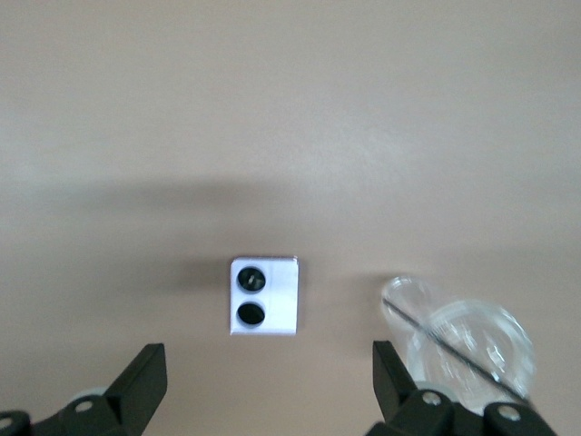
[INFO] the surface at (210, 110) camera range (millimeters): 384
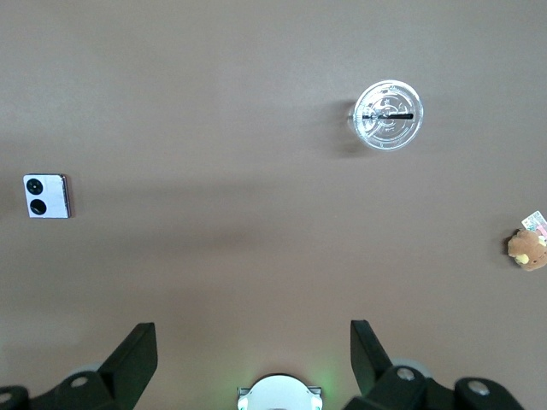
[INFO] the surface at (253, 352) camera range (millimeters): 720
